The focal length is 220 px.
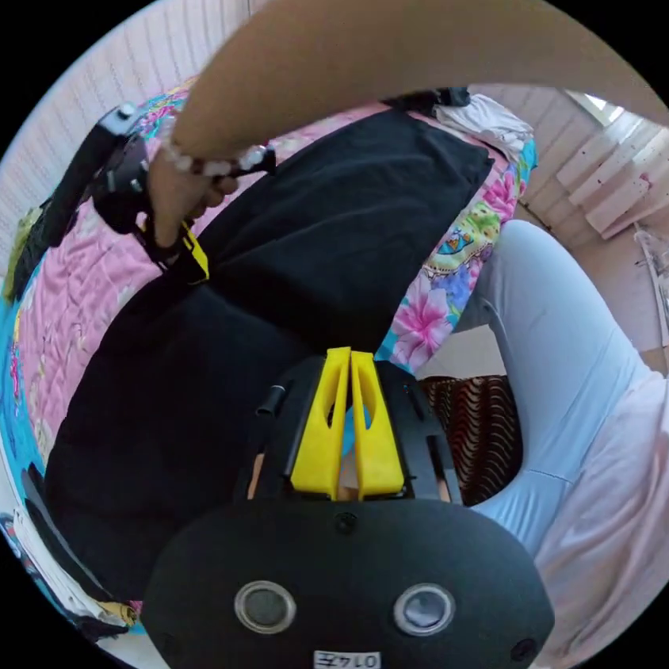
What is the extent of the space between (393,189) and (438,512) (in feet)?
1.18

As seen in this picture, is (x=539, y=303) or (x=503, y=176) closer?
(x=539, y=303)

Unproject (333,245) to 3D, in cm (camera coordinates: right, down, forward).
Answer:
(-0.3, -10.5, 25.2)

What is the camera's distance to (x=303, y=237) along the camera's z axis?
25.9cm

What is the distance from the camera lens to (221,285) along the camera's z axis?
0.849 ft

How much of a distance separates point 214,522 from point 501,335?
433 mm

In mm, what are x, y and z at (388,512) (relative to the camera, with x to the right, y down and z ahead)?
(13, 45, 44)

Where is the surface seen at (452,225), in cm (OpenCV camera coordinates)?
(18.9, -18.3, 31.2)

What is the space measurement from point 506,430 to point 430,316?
23.2 cm

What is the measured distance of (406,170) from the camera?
295 mm

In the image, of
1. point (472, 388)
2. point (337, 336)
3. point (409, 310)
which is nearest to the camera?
point (337, 336)

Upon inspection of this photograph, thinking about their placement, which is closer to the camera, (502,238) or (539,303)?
(539,303)

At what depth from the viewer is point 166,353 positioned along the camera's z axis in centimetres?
21.9

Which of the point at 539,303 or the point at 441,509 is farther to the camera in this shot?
the point at 539,303

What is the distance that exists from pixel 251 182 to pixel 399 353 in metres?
0.36

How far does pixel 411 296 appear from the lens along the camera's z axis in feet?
0.93

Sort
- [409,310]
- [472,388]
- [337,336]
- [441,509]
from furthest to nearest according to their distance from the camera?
[472,388]
[409,310]
[337,336]
[441,509]

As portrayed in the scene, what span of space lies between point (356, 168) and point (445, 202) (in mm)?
147

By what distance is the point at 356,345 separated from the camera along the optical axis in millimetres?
230

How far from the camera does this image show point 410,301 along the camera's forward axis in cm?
28.5

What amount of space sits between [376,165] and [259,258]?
0.790ft

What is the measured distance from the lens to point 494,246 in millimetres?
352

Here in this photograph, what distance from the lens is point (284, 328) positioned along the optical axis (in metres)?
0.25
